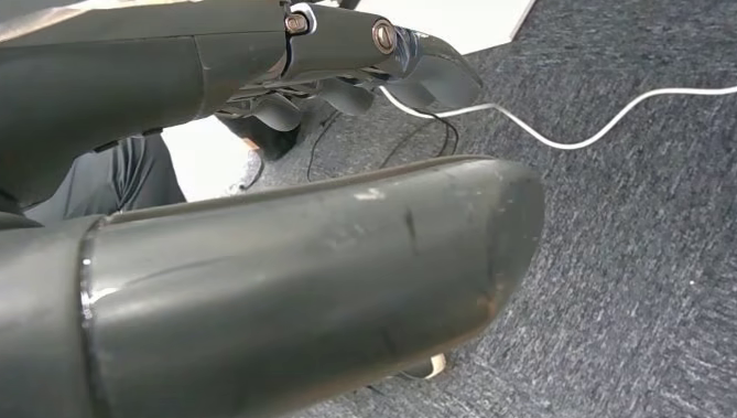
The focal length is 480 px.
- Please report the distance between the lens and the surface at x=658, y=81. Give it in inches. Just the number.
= 29.4
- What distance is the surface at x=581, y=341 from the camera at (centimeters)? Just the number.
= 61.3
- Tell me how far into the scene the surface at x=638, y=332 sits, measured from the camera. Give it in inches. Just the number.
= 22.8
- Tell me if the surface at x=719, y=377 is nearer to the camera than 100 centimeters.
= Yes
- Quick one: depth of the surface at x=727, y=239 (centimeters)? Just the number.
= 57.3
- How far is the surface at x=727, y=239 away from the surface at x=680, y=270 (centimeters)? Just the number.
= 6.1
